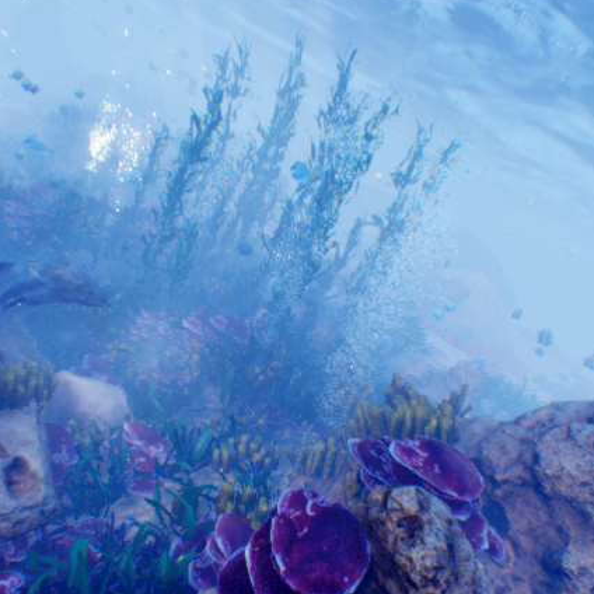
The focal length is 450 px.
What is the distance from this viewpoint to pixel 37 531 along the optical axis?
5.27m

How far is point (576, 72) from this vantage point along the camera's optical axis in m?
19.2

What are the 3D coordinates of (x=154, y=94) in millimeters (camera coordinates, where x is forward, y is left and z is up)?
(39871, 12294, 16952)

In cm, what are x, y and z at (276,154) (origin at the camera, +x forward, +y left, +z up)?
(1824, 87, 539)

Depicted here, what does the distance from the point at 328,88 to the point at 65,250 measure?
130ft

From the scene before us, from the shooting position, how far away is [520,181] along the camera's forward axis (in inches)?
1808

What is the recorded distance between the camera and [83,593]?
4.13m

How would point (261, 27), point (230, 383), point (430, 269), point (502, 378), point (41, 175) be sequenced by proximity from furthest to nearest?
point (261, 27) → point (430, 269) → point (502, 378) → point (41, 175) → point (230, 383)

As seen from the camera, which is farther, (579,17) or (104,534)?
(579,17)

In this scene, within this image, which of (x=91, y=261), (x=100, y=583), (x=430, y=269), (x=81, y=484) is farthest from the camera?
(x=430, y=269)

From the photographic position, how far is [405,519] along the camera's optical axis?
338cm

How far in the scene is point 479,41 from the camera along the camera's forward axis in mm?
20573

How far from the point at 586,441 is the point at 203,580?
496 cm

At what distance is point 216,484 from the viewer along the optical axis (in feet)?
23.5

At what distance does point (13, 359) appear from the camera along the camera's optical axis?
7.65m

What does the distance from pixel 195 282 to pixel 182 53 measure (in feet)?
73.4

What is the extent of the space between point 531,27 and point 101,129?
65.8 ft

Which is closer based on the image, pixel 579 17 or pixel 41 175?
pixel 579 17

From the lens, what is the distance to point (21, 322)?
895cm

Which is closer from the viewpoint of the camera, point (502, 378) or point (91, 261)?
point (91, 261)

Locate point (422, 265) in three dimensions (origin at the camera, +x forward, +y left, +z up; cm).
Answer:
(3357, -892, 203)

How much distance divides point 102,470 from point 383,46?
27.1 meters

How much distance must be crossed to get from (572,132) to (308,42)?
18.1m
